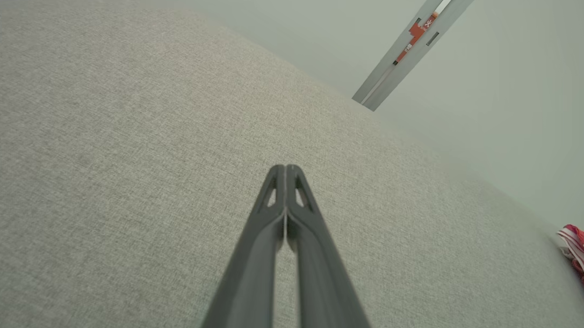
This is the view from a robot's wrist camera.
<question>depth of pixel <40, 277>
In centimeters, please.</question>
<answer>11.6 centimeters</answer>
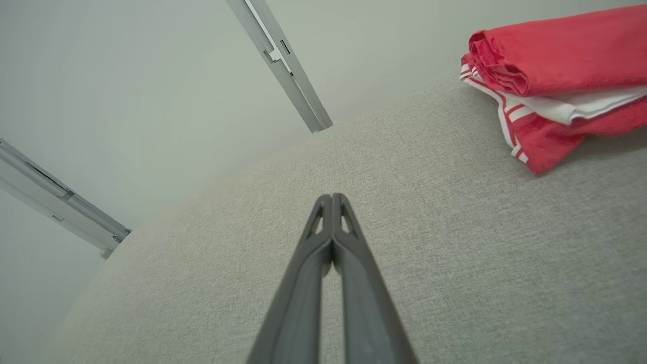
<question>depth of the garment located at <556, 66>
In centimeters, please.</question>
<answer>17.2 centimeters</answer>
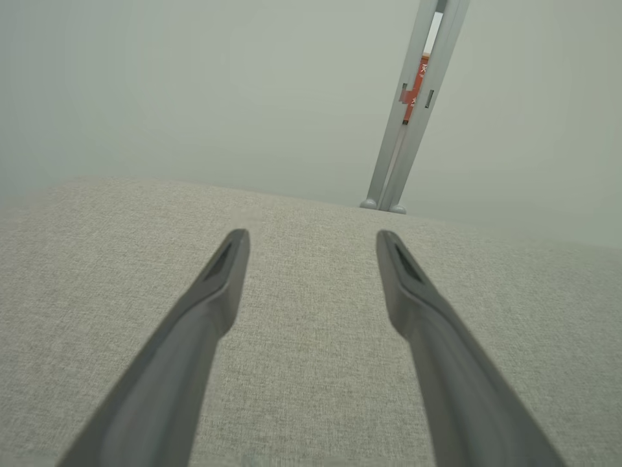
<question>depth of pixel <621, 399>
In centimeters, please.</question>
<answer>23.2 centimeters</answer>
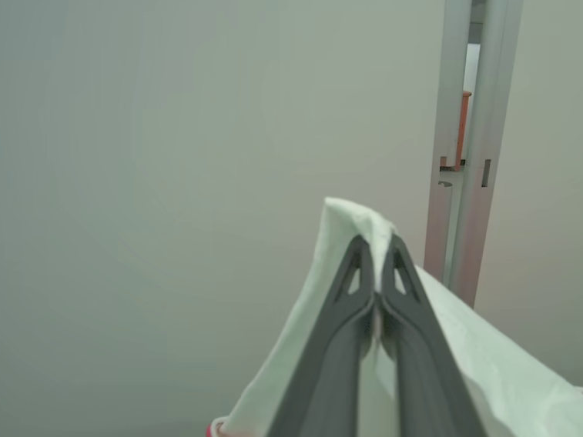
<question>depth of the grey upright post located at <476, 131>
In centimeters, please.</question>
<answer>40.8 centimeters</answer>
